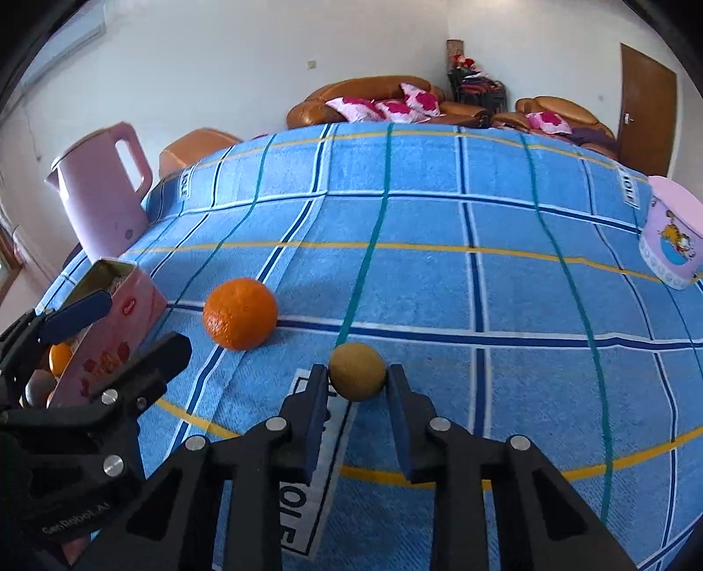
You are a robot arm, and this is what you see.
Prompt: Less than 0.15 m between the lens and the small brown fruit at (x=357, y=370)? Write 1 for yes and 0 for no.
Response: 1

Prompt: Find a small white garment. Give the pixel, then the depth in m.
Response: can't see any small white garment

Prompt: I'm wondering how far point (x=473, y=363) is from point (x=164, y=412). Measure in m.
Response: 0.187 m

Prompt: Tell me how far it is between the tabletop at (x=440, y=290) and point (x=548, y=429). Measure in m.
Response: 0.107 m

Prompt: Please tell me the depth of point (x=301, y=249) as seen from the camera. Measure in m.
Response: 0.218 m

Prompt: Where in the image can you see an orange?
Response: (x=240, y=313)

